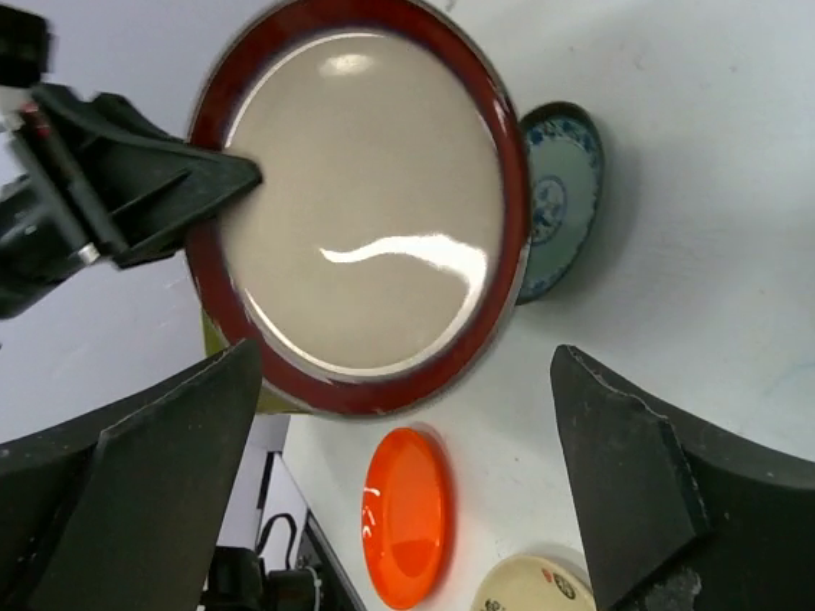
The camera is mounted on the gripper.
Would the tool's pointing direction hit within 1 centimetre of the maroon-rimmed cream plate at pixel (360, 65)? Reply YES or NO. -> NO.
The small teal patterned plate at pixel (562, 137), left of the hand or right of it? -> Right.
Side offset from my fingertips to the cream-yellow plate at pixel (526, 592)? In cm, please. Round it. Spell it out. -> Right seven centimetres.
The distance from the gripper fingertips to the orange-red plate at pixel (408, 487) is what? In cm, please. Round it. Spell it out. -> Forty centimetres.
